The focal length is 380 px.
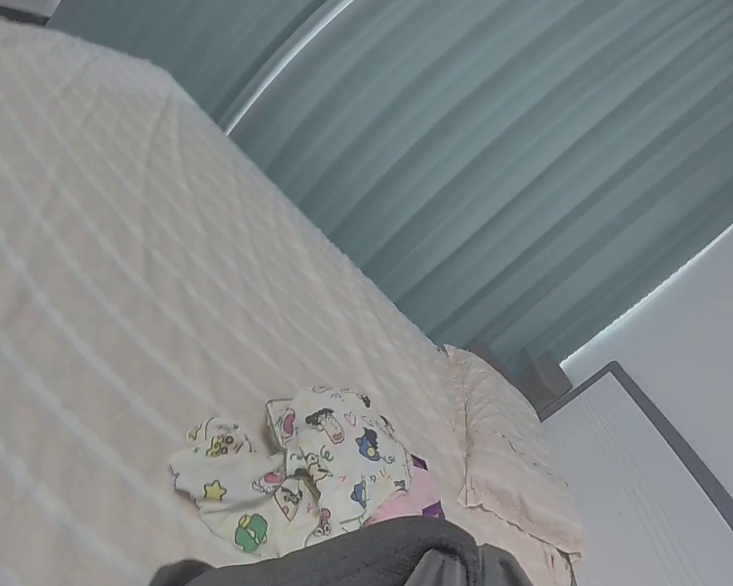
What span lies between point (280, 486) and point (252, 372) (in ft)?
0.719

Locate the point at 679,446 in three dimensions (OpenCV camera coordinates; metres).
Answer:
(0.792, 0.381, 0.692)

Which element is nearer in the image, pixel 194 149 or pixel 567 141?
pixel 194 149

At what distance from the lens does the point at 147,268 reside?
58.1 cm

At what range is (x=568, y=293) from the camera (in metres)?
1.512

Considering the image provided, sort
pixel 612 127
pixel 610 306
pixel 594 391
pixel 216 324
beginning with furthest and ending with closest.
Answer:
1. pixel 610 306
2. pixel 612 127
3. pixel 594 391
4. pixel 216 324

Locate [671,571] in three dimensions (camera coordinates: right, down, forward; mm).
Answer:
(603, 569, 468)

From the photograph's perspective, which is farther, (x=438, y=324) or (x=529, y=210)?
(x=438, y=324)

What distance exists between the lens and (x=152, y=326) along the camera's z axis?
509 mm

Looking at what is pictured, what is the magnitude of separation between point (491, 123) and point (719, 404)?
1.291m

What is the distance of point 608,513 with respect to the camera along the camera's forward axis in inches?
28.39

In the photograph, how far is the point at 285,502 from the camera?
1.252 feet

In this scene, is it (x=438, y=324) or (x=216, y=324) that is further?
(x=438, y=324)

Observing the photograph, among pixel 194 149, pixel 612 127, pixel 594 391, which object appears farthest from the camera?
pixel 612 127

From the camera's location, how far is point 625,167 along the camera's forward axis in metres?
1.307

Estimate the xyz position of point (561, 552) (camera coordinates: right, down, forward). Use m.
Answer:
(0.462, 0.651, 0.713)

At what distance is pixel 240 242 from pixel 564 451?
3.705ft

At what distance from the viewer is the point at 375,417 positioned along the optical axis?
1.928 ft

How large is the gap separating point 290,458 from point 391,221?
1284 mm

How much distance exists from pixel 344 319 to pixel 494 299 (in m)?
0.902

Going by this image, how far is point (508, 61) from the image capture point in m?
1.332

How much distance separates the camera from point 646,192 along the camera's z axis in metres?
1.308

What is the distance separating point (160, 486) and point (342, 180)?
1418 mm
